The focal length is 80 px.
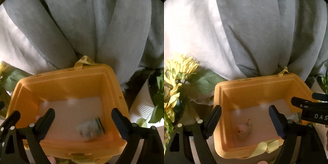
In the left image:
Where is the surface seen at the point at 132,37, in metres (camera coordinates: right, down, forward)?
(0.080, -0.074, 0.090)

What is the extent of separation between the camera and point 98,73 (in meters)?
0.189

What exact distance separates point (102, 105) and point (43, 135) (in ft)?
0.718

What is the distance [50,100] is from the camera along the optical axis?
286 mm

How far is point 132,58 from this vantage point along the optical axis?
13.5 cm

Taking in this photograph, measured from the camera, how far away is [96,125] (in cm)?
18.4

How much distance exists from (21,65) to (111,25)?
0.264 metres

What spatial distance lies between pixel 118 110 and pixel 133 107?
0.156 metres

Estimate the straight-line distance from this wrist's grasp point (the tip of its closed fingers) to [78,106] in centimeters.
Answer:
14.8

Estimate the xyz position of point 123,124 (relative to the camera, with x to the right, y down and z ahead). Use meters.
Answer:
(0.045, 0.045, 0.066)

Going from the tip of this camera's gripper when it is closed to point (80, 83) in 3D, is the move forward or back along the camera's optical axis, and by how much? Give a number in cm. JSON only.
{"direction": "forward", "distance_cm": 8.9}

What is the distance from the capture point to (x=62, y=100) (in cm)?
28.5

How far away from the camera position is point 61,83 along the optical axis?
21.2 cm

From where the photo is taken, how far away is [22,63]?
192mm

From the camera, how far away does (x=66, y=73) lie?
0.191m

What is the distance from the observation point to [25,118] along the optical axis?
182 mm

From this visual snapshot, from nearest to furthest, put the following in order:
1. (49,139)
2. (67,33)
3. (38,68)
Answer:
(67,33) → (49,139) → (38,68)

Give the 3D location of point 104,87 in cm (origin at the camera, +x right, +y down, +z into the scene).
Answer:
(6.0, 1.3, 20.5)

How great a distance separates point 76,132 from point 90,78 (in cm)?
17.2

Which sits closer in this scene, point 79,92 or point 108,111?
point 108,111

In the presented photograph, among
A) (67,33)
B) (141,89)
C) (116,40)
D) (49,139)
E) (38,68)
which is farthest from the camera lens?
(38,68)

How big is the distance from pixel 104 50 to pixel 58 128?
269 mm

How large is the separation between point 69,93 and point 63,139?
0.158 meters

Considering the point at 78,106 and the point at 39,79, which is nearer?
the point at 39,79

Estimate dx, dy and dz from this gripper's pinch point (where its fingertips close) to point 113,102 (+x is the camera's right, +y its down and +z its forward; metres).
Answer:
(0.058, -0.006, 0.013)

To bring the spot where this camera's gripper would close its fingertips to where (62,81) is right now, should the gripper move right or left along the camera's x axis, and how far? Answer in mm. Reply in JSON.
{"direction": "left", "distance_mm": 55}
